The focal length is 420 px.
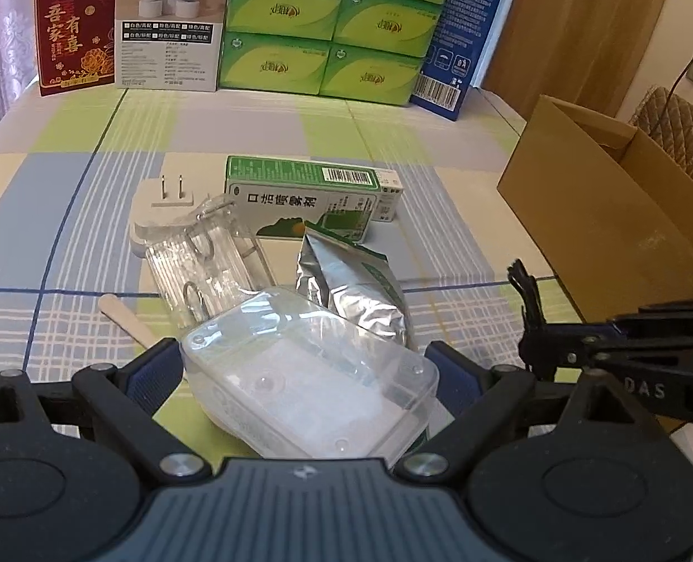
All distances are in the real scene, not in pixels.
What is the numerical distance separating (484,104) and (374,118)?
27.4 cm

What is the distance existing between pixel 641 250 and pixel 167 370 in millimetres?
343

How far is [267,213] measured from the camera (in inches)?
11.71

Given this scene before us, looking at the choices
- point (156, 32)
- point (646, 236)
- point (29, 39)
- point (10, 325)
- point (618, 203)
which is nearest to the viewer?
point (10, 325)

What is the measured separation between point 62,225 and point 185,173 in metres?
0.122

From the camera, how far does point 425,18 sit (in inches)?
17.62

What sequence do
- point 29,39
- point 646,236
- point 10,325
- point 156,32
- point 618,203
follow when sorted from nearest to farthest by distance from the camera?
1. point 10,325
2. point 646,236
3. point 618,203
4. point 156,32
5. point 29,39

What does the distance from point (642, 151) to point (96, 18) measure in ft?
2.317

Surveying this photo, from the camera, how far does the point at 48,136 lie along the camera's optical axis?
12.93 inches

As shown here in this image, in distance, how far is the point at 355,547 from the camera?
47 mm

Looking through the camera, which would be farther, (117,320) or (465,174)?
(465,174)

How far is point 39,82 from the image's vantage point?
384 millimetres

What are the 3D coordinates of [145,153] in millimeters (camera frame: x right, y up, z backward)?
(-191, 120, -349)

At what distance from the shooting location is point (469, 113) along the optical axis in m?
0.613

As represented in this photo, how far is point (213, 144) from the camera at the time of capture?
1.259ft

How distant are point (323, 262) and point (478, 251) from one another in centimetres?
17.9

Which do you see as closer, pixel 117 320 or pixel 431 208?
pixel 117 320

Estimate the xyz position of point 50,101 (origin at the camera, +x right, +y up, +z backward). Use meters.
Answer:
(-0.348, 0.208, -0.367)

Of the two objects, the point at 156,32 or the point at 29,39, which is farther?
the point at 29,39

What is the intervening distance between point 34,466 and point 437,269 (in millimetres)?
327

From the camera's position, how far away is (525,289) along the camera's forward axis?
222mm

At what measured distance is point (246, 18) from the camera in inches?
15.79

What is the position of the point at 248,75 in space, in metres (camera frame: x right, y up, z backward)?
(-0.119, 0.255, -0.462)
